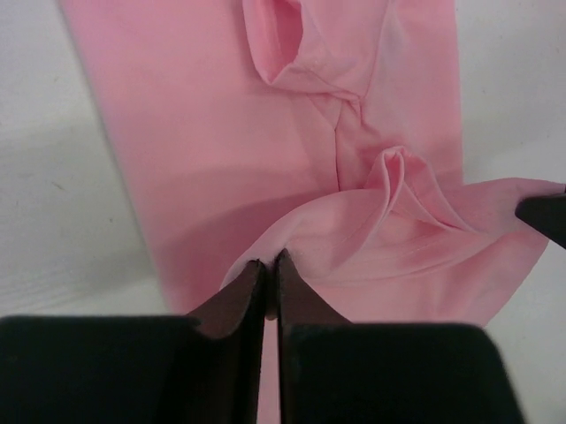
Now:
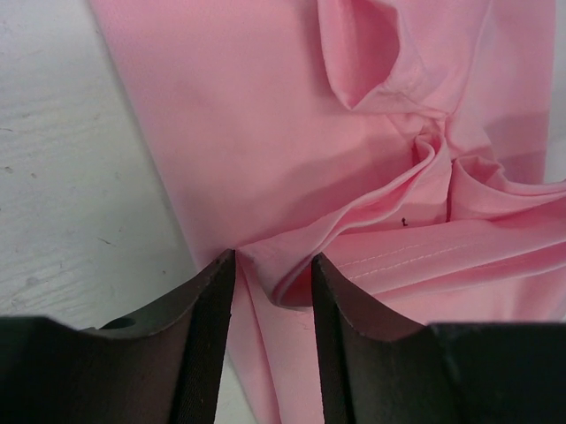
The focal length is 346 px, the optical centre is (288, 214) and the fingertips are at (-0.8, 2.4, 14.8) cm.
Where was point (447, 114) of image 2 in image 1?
[360, 97]
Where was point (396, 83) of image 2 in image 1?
[303, 60]
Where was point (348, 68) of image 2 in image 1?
[269, 52]
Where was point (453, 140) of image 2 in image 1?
[368, 121]
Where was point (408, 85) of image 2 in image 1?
[314, 63]
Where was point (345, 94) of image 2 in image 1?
[265, 72]
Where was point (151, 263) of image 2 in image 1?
[99, 210]
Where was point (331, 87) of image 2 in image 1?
[254, 65]
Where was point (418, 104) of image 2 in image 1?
[330, 84]
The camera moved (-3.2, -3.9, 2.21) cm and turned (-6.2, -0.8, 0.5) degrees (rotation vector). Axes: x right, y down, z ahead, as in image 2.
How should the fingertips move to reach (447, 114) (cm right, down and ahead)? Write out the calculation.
Same point in image 1: (360, 97)
Lens distortion: small
Without the rotation = (360, 97) rotated by (6.2, 0.8, -0.5) degrees = (367, 52)
Shift in x = 367 - 447 = -80 px
Pixels from centre = 367 - 288 = 79 px
Depth = (focal length · move right - pixels from centre · move ahead) / shift = (346 · (-3.2) - 79 · 2.21) / (-80) = (-1107.2 - 174.59) / (-80) = -1281.79 / (-80) = 16.0 cm
Right of the camera = (x - centre x) · depth / focal length = (447 - 288) · 16.0 / 346 = 7.4 cm
Down from the camera = (y - centre y) · depth / focal length = (114 - 214) · 16.0 / 346 = -4.6 cm
Offset = (right, down, depth) - fingertips = (7.4, -4.6, 16.0) - (-0.8, 2.4, 14.8) = (8.2, -7.0, 1.2) cm
Between the fingers? no
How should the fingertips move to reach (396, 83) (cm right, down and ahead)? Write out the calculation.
Same point in image 1: (303, 60)
Lens distortion: small
Without the rotation = (303, 60) rotated by (6.2, 0.8, -0.5) degrees = (307, 12)
Shift in x = 307 - 396 = -89 px
Pixels from centre = 307 - 288 = 19 px
Depth = (focal length · move right - pixels from centre · move ahead) / shift = (346 · (-3.2) - 19 · 2.21) / (-89) = (-1107.2 - 41.99) / (-89) = -1149.19 / (-89) = 12.9 cm
Right of the camera = (x - centre x) · depth / focal length = (396 - 288) · 12.9 / 346 = 4.0 cm
Down from the camera = (y - centre y) · depth / focal length = (83 - 214) · 12.9 / 346 = -4.9 cm
Offset = (right, down, depth) - fingertips = (4.0, -4.9, 12.9) - (-0.8, 2.4, 14.8) = (4.8, -7.3, -1.9) cm
Between the fingers? no
